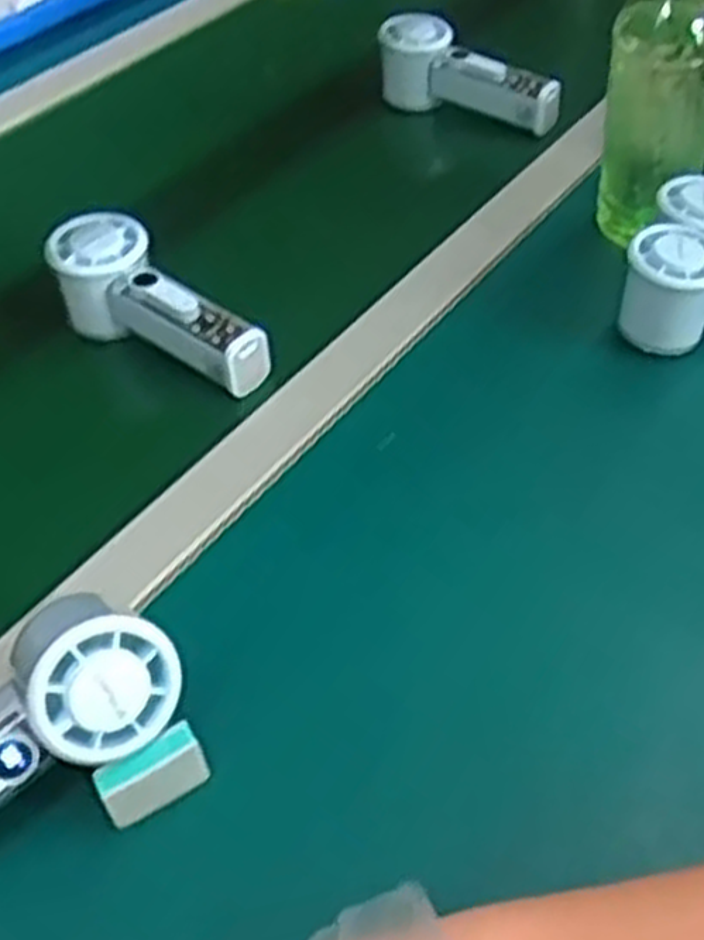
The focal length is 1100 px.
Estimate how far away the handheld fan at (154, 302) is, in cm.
65.1
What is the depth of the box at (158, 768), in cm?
44.5
